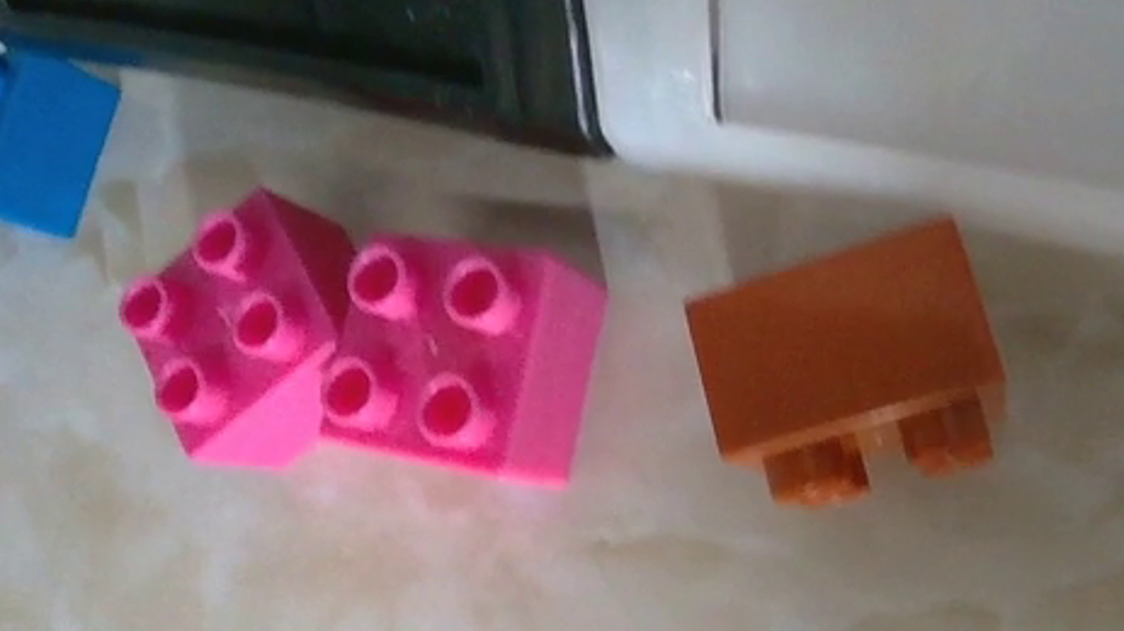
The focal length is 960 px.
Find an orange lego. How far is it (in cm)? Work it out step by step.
Position in the image: (853, 350)
Edge pixels: (712, 418), (990, 331)
Span in pixels = √((990 - 712)² + (418 - 331)²) = 291 px
Physical span ≈ 3.1 cm
Depth = focal length × physical span / span in pixels = 960 × 3.1 / 291 = 10.2 cm
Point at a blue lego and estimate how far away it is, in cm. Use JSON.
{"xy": [15, 124], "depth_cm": 17.2}
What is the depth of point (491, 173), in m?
0.159
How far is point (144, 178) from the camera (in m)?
0.183
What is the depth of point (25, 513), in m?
0.176
